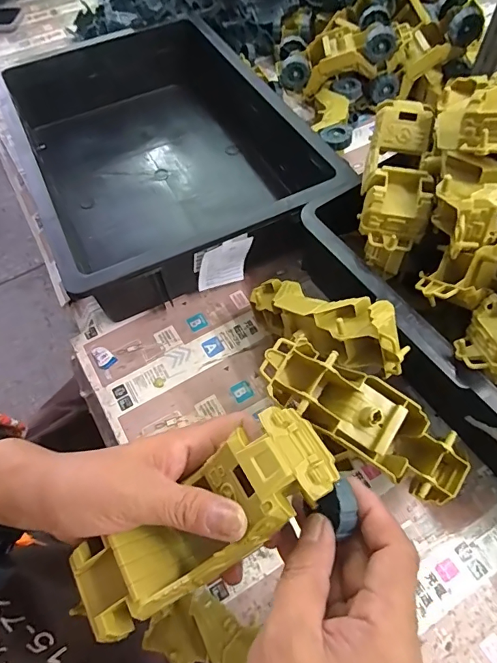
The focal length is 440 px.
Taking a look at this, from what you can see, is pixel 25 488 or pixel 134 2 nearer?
pixel 25 488

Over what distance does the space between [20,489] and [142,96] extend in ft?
2.212

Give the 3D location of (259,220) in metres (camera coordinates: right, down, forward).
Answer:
(0.010, -0.109, 0.432)

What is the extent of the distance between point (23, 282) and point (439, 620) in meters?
1.485

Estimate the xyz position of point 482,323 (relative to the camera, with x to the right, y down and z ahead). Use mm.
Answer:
(176, -6, 329)

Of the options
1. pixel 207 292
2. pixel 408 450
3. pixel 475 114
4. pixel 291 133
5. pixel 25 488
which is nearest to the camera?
pixel 25 488

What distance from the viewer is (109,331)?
0.477 meters

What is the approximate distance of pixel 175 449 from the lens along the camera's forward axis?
25.9 centimetres

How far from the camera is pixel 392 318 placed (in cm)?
33.6

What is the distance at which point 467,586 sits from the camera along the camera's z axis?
0.351 m

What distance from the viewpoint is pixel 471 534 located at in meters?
0.370

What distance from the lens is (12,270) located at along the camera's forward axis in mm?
1481

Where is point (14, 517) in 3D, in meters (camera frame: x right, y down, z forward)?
(-0.140, 0.111, 0.256)

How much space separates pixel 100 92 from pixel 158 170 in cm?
20.2

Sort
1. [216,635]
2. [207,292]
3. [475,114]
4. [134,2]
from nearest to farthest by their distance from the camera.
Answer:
[216,635] < [475,114] < [207,292] < [134,2]

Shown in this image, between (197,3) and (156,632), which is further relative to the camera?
(197,3)

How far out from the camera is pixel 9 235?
1.579 m

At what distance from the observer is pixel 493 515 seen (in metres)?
0.378

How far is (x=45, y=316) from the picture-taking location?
1.371m

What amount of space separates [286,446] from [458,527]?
239 mm

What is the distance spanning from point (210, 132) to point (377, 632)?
2.091 ft

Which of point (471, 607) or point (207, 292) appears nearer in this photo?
point (471, 607)

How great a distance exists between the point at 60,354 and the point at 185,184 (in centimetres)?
87.4
